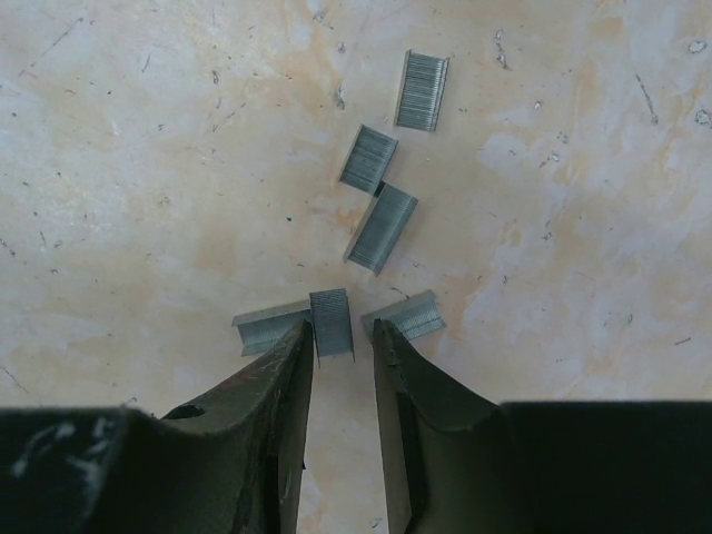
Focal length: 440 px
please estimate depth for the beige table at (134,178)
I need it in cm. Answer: The range from the camera to the beige table at (134,178) is 13.6 centimeters.
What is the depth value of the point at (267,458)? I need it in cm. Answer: From where the picture was taken, the point at (267,458) is about 6.8 centimeters away.
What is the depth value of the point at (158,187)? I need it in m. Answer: Looking through the camera, the point at (158,187) is about 0.138 meters away.
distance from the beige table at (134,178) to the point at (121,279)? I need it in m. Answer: A straight line from the beige table at (134,178) to the point at (121,279) would be 0.035 meters long.
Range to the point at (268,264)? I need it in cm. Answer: From the lens, the point at (268,264) is about 15.1 centimeters away.
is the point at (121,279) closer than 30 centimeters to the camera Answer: yes
